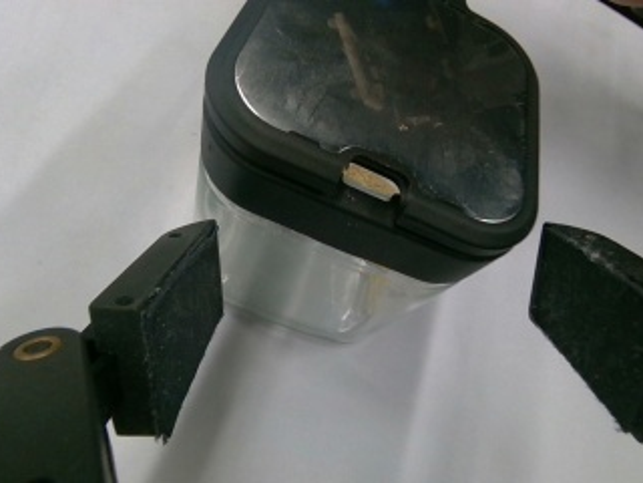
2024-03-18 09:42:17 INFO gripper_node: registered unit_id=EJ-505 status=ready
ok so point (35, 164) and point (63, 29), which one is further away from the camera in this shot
Point (63, 29).
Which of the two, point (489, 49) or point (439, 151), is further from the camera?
Point (489, 49).
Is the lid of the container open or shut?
The lid of the container is shut.
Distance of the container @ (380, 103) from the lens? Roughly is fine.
0.10 m.
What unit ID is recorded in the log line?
The unit ID is EJ-505.
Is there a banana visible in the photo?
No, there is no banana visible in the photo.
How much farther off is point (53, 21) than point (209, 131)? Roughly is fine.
0.09 m.
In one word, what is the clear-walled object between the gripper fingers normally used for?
Storage
